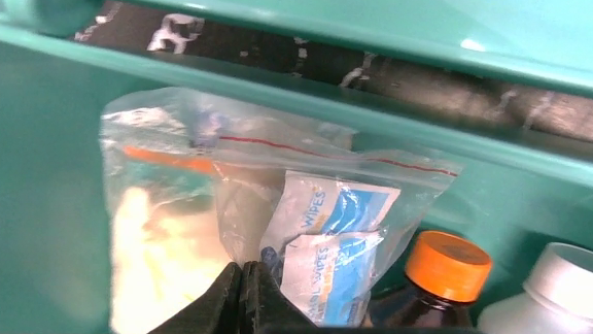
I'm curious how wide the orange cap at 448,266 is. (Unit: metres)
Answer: 0.029 m, roughly.
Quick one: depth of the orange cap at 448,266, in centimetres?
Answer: Depth: 14.9 cm.
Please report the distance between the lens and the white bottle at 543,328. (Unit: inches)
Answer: 5.7 in or so.
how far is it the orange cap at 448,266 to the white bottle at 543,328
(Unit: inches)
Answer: Estimated: 1.5 in.
